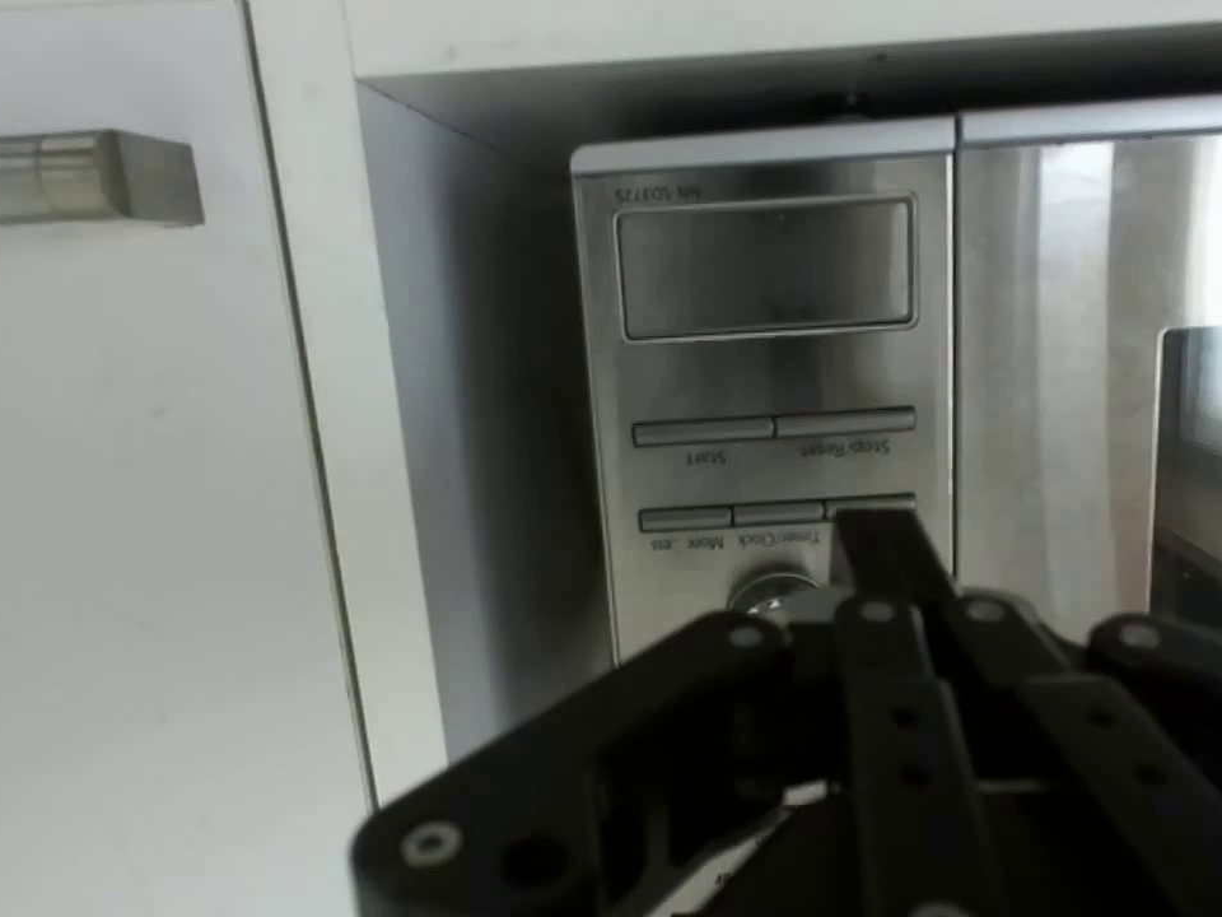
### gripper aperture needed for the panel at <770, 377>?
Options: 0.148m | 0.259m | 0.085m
0.085m

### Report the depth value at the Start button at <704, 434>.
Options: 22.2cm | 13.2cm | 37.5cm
22.2cm

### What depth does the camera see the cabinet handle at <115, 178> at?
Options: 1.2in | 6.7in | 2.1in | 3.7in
6.7in

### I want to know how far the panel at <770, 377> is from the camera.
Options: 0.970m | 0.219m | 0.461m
0.219m

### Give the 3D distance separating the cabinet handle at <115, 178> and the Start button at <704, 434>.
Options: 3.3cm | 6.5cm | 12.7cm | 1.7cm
12.7cm

